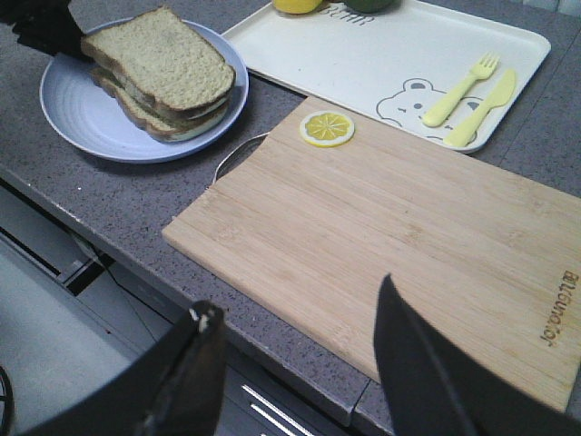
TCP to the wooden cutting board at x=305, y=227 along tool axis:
26.6 cm
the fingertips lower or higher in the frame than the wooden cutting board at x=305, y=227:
lower
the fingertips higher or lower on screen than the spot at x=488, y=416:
higher
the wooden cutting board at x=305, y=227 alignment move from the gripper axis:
right: 1.1 cm / down: 8.4 cm
